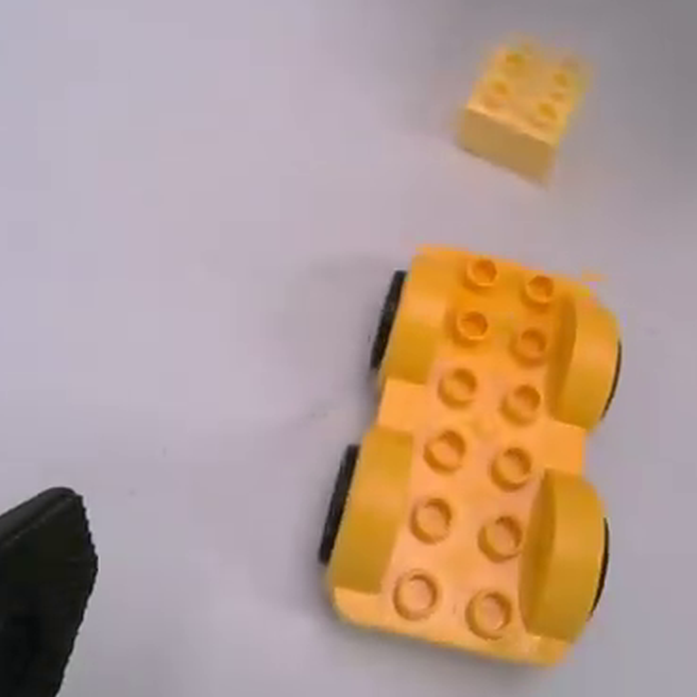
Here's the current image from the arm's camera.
Query: What planar move lines the claw up with the yellow block at pixel <471, 544>, no forward motion, in cm? A rough figure will do. Tell me briefly.
Result: The move is 0 centimetres to the right and 6 centimetres down.
Query: gripper pushed 3 centimetres where it points... still short of the yellow block at pixel <471, 544>? True or false?
Result: true
